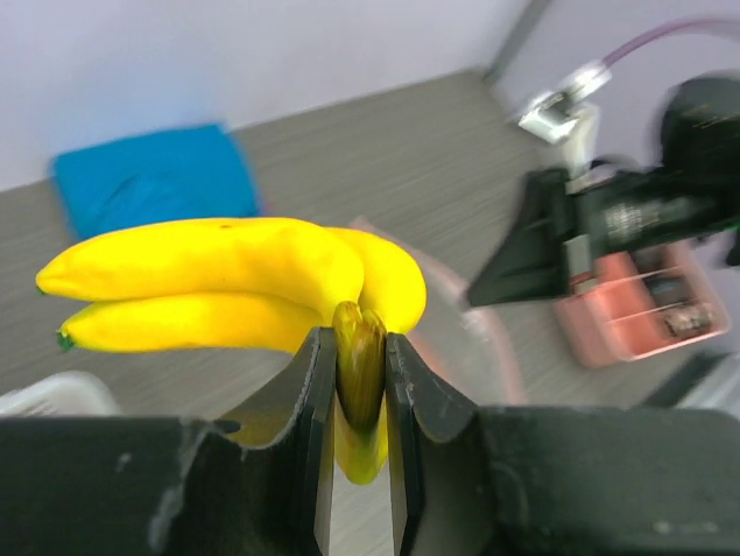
depth of the surface at (358, 416)
Use cm. Round it. Answer in JSON. Answer: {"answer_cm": 13}
Based on this photo, what's the distance between the surface at (627, 112) and the surface at (356, 413)? Use cm. Round it. Answer in JSON. Answer: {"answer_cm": 89}
Which one is more in the foreground, the surface at (356, 413) or the surface at (627, 112)? Answer in JSON. Answer: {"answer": "surface at (356, 413)"}
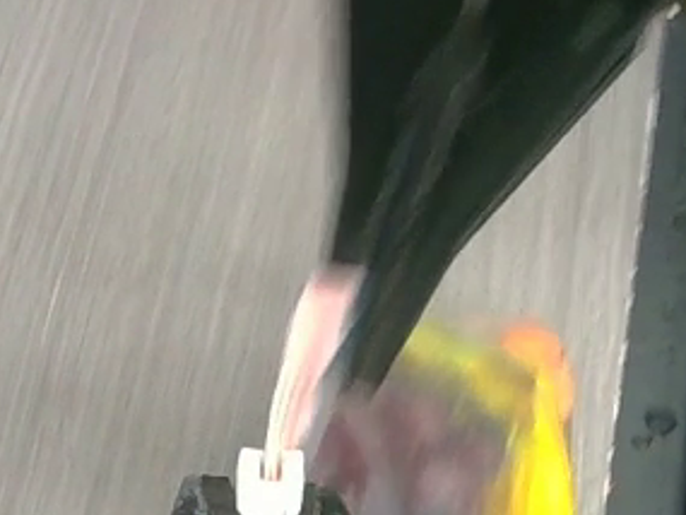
depth of the surface at (10, 39)
Use cm. Round it. Answer in JSON. Answer: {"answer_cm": 54}
Based on this photo, what's the distance between the surface at (330, 275) and the surface at (217, 210)? Use cm. Round it. Answer in JSON. Answer: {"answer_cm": 36}
Which one is more in the foreground, the surface at (330, 275) or the surface at (217, 210)? Answer in JSON. Answer: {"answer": "surface at (330, 275)"}
